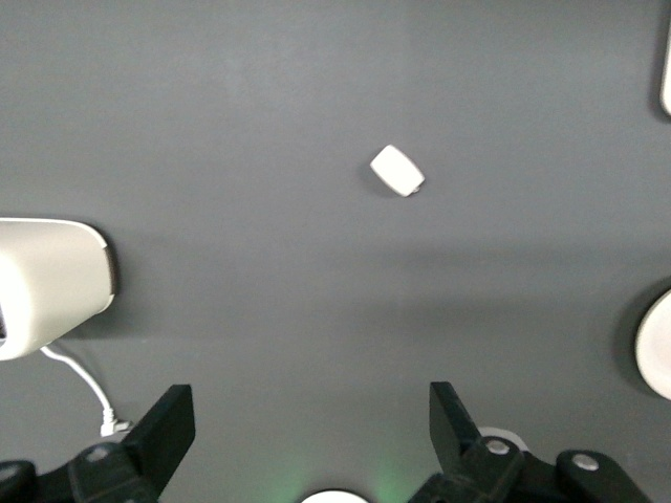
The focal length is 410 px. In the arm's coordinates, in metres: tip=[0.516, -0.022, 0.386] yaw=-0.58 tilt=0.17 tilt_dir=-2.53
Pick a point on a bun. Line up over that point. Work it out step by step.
Bun: at (397, 170)
Going straight down, the gripper lands at: (349, 232)
Offset right in the image ≈ 0.061 m
Offset up in the image ≈ 0.082 m
Image right, in the arm's axes = (cos(yaw), sin(yaw)) = (cos(-0.58), sin(-0.58)) = (0.836, -0.548)
Image up, in the arm's axes = (-sin(yaw), cos(yaw)) = (0.548, 0.836)
Move = offset right × image right + offset up × image up = 0.061 × (0.836, -0.548) + 0.082 × (0.548, 0.836) = (0.096, 0.035) m
Goal = tip + move = (0.516, -0.022) + (0.096, 0.035) = (0.612, 0.013) m
Length of the move = √(0.096² + 0.035²) = 0.102 m
Lined up already (within 0.02 m)? 0.102 ≥ 0.02, so no
